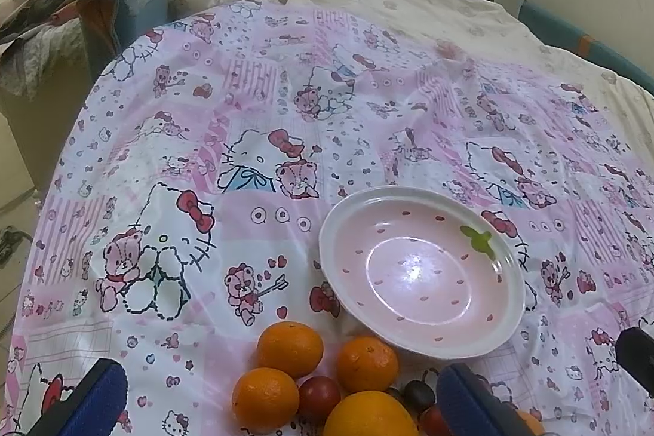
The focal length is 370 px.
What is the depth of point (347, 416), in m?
0.198
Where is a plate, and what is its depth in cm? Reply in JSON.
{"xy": [512, 318], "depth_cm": 26.7}
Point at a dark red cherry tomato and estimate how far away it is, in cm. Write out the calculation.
Pixel: (319, 399)
Endpoints: (301, 417), (331, 378)
Apparent size = √((331 - 301)² + (417 - 378)²) = 49 px
Actual size ≈ 3.2 cm
Distance = focal length · actual size / apparent size = 370 · 3.2 / 49 = 24.2 cm
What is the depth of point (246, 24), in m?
0.610
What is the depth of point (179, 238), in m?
0.297
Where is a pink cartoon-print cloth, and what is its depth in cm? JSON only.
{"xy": [218, 126], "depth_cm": 43.7}
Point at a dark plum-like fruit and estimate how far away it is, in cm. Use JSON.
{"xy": [419, 395], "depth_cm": 23.7}
